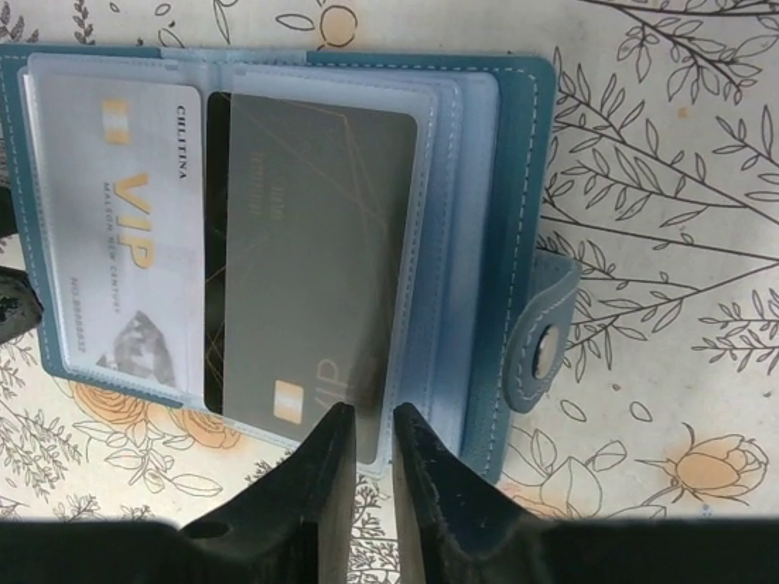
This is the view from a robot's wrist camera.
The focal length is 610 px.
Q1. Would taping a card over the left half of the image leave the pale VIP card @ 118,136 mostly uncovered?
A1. no

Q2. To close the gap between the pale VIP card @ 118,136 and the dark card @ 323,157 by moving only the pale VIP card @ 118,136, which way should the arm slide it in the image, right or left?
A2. right

